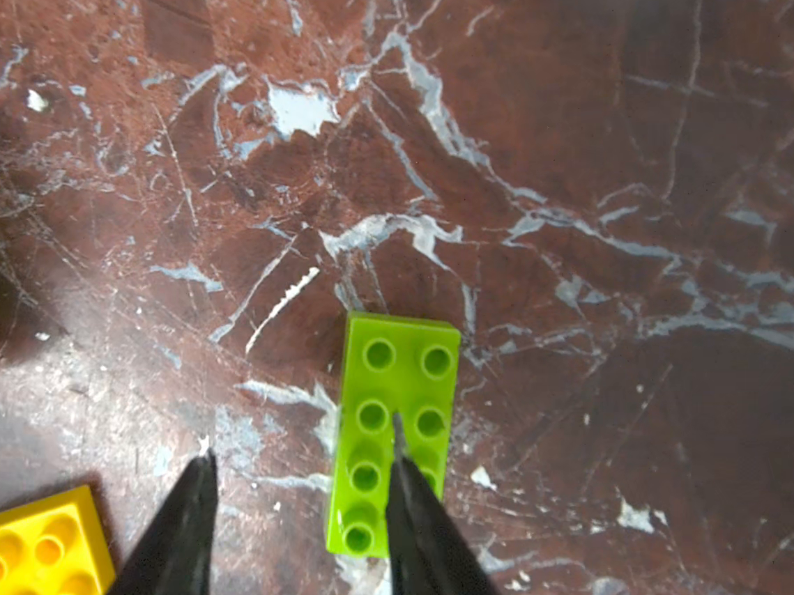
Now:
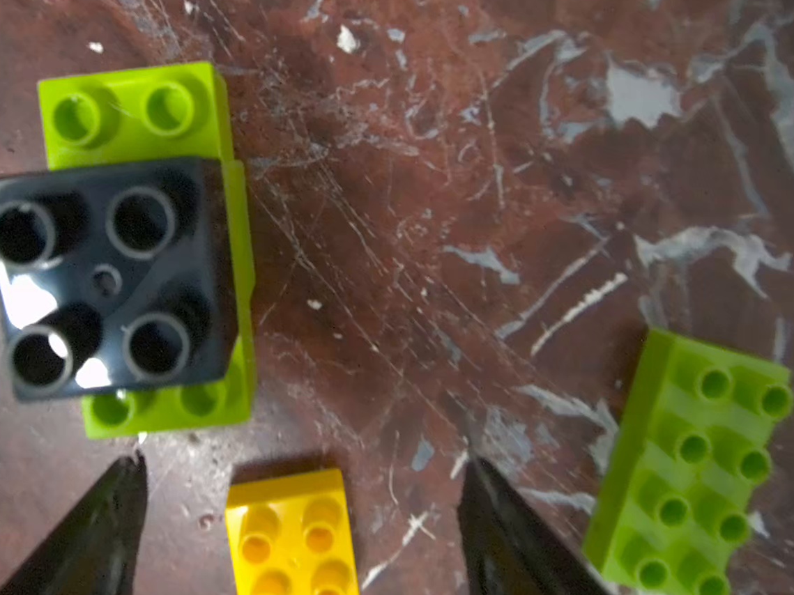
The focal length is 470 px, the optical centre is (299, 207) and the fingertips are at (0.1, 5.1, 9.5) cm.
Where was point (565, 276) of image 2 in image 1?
[263, 277]
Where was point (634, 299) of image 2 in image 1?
[329, 288]
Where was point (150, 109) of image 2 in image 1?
out of view
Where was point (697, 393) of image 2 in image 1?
[365, 365]
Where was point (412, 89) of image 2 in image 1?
[99, 134]
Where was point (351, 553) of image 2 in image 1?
[100, 562]
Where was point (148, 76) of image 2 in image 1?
out of view
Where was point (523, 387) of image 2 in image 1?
[243, 384]
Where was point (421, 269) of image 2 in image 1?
[133, 291]
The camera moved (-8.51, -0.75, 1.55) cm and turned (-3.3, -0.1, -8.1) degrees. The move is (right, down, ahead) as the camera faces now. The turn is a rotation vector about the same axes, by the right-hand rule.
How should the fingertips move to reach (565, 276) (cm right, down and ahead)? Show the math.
Match in image 1: (263, 277)
Lens distortion: small
Without the rotation = (263, 277) rotated by (3.3, 0.1, 8.1) degrees = (257, 244)
Parallax in x = 257 − 565 = -308 px
Pixels from centre = 257 − 299 = -42 px
Depth = (focal length × move right − pixels from centre × move ahead) ÷ parallax = (470 × (-8.51) − (-42) × 1.55) ÷ (-308) = (-3999.7 − (-65.1)) ÷ (-308) = -3934.6 ÷ (-308) = 12.8 cm
Right of the camera ≈ 7.3 cm
Down from the camera ≈ 1.7 cm
Offset = (right, down, depth) − fingertips = (7.3, 1.7, 12.8) − (0.1, 5.1, 9.5) = (7.2, -3.4, 3.3) cm
Is that point where the fingertips would close? no
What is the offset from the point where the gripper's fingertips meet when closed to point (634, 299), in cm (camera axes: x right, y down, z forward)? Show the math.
Match in image 1: (329, 288)
Lens distortion: small
Without the rotation = (329, 288) rotated by (3.3, 0.1, 8.1) degrees = (320, 264)
Parallax in x = 320 − 634 = -314 px
Pixels from centre = 320 − 299 = 21 px
Depth = (focal length × move right − pixels from centre × move ahead) ÷ parallax = (470 × (-8.51) − 21 × 1.55) ÷ (-314) = (-3999.7 − 32.55) ÷ (-314) = -4032.25 ÷ (-314) = 12.8 cm
Right of the camera ≈ 9.1 cm
Down from the camera ≈ 2.3 cm
Offset = (right, down, depth) − fingertips = (9.1, 2.3, 12.8) − (0.1, 5.1, 9.5) = (9.0, -2.8, 3.3) cm
Is that point where the fingertips would close? no
